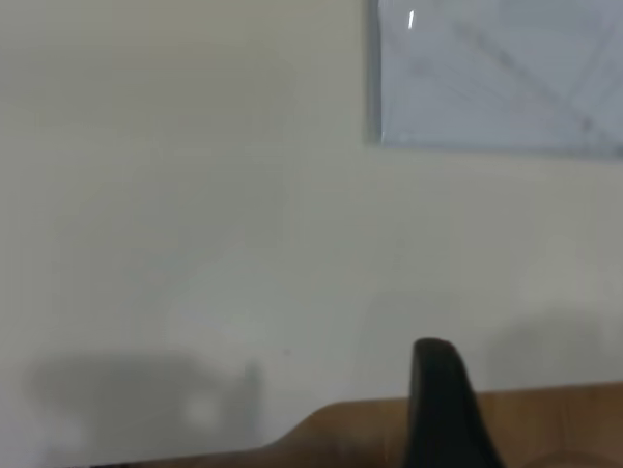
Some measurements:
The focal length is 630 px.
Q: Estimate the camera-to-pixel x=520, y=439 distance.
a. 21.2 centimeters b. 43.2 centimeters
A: b
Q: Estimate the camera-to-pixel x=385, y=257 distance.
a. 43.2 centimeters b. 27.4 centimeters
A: a
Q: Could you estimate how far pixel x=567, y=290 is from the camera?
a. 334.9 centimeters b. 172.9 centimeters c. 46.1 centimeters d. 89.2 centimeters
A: c
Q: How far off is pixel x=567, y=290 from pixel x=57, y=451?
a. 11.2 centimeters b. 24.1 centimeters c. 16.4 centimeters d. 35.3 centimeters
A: d
